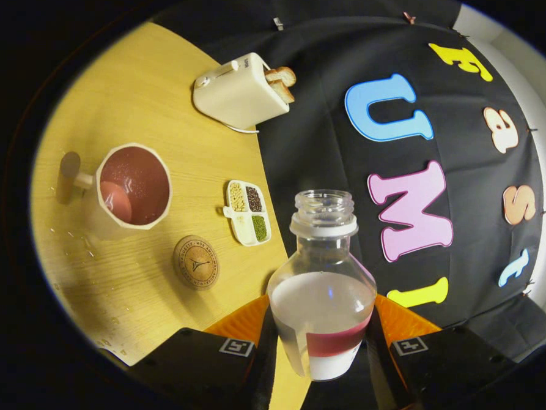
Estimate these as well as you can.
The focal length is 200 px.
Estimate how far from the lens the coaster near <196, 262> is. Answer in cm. ~26.7 cm
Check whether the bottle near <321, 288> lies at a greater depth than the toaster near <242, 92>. No
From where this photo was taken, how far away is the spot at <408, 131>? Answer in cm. ~51.2 cm
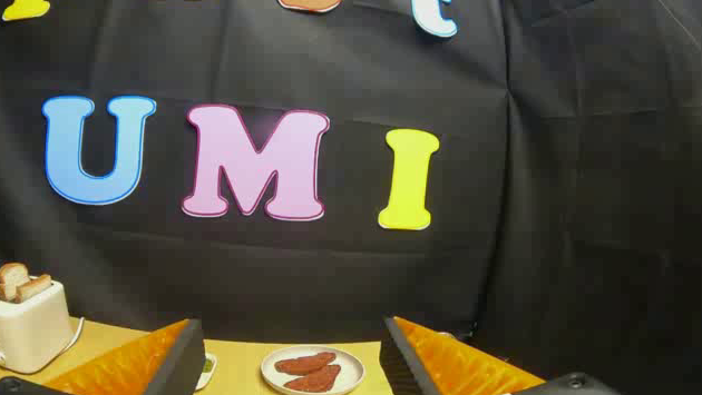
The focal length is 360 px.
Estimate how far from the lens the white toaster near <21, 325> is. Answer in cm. ~37.8 cm
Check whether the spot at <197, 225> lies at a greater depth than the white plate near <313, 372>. Yes
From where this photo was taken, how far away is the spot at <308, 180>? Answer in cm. ~85.0 cm
